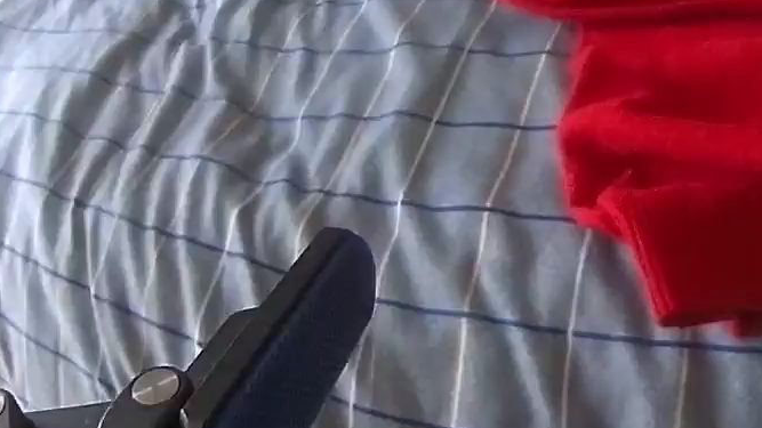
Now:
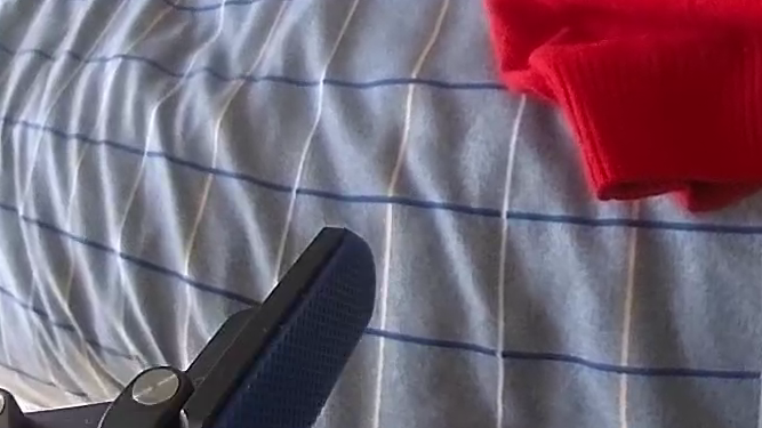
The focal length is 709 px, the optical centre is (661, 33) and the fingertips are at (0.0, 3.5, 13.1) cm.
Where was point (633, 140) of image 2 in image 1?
[692, 277]
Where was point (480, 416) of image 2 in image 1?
out of view
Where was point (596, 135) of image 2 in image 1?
[659, 271]
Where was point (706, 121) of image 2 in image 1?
[756, 261]
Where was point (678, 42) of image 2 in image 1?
[731, 189]
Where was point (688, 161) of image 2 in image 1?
[739, 295]
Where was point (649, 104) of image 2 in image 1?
[706, 245]
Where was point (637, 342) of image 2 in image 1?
out of view
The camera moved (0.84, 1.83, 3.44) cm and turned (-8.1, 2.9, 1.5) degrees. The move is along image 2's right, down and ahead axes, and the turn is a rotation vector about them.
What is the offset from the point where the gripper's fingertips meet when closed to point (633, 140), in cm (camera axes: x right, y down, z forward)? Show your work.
Same point in image 1: (692, 277)
Lens distortion: too large to triangulate
Depth by eye ≈ 21.8 cm
Right of the camera = (x - centre x) * depth / focal length = (633 - 661) * 21.8 / 709 = -0.9 cm
Down from the camera = (y - centre y) * depth / focal length = (140 - 33) * 21.8 / 709 = 3.3 cm
Offset = (right, down, depth) - fingertips = (-0.9, 3.3, 21.8) - (0.0, 3.5, 13.1) = (-0.9, -0.2, 8.7) cm
If I closed now, would that point be between the fingertips? no
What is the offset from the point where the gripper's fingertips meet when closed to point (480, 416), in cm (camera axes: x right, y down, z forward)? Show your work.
Same point in image 1: out of view, so can't triangulate
Depth by eye ≈ 22.3 cm
Right of the camera ≈ -6.5 cm
Down from the camera ≈ 13.8 cm
Offset = (right, down, depth) - fingertips = (-6.5, 13.8, 22.3) - (0.0, 3.5, 13.1) = (-6.5, 10.3, 9.2) cm
If I closed now, would that point be between the fingertips? no
